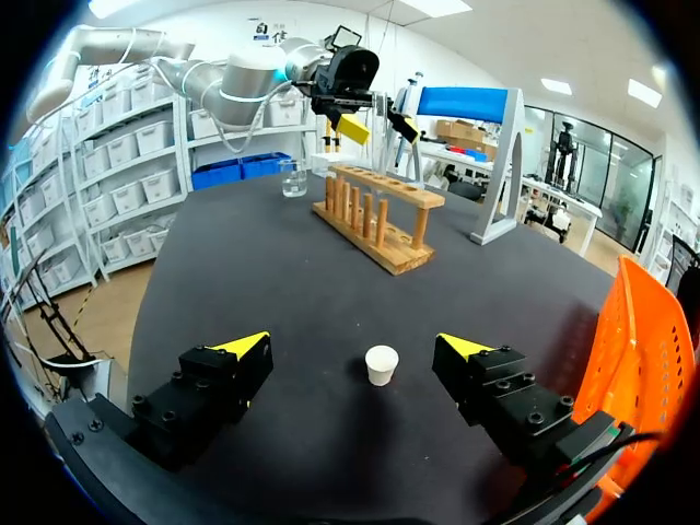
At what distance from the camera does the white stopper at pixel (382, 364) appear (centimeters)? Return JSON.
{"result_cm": 13.4}
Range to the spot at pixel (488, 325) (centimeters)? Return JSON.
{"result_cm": 18.9}
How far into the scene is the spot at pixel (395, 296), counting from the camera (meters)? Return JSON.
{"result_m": 0.230}
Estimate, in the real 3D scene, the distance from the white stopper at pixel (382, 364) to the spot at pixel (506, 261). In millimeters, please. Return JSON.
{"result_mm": 265}
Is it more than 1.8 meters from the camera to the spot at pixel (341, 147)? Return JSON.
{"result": true}
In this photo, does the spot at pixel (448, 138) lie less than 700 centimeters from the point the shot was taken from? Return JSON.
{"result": true}
